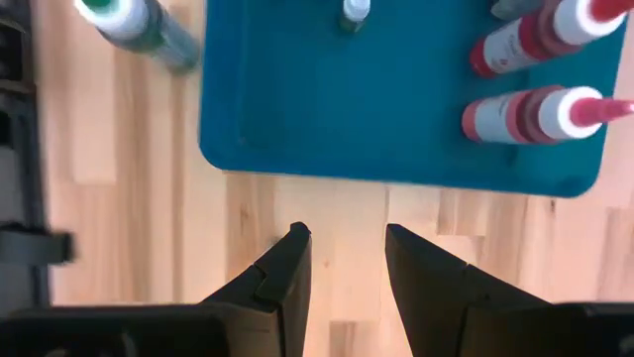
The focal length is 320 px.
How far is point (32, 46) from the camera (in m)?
0.23
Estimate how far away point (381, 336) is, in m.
0.28
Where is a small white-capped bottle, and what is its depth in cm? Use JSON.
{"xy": [353, 15], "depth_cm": 21.7}
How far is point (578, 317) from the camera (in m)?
0.04
